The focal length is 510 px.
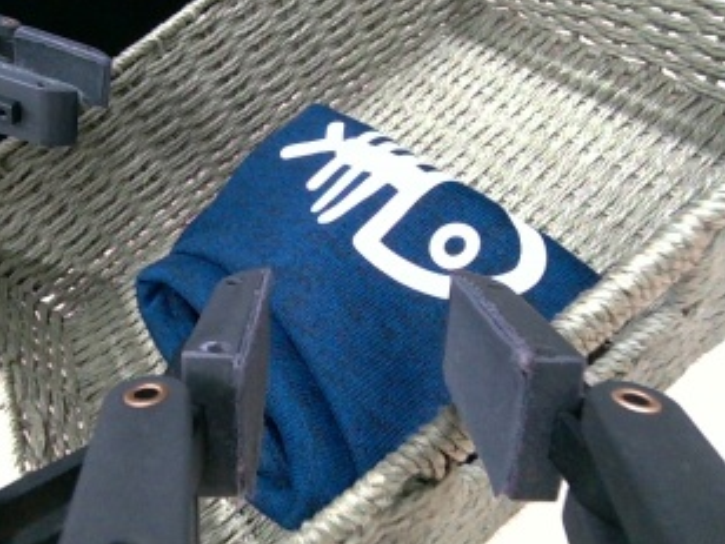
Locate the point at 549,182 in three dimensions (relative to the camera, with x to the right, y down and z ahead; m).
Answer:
(0.099, -0.048, 0.284)

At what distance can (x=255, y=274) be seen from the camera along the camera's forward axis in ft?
0.33

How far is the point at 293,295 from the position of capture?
214 mm

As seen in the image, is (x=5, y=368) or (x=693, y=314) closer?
(x=693, y=314)

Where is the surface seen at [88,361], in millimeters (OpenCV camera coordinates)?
(-173, 56, 305)

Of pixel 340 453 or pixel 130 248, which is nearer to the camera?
pixel 340 453

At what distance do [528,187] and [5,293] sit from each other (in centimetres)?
30.6

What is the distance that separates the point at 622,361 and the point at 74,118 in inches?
8.09

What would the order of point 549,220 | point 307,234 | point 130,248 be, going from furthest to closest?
point 130,248
point 549,220
point 307,234

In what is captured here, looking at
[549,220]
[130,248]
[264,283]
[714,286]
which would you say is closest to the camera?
[264,283]

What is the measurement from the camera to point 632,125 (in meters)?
0.29

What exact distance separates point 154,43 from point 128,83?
0.03 metres

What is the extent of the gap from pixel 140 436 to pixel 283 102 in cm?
30.6

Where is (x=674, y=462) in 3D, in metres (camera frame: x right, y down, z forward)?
(0.034, 0.021, 0.060)

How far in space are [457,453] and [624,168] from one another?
21.4 cm

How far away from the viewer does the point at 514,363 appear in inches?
2.92

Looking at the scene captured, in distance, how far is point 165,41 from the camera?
0.27 m

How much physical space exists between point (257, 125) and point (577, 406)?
29.8cm

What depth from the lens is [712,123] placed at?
0.908 feet

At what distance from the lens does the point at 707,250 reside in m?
0.14

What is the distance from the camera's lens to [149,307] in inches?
10.24

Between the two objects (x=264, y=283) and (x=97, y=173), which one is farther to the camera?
(x=97, y=173)

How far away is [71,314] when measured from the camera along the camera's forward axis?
0.33 meters
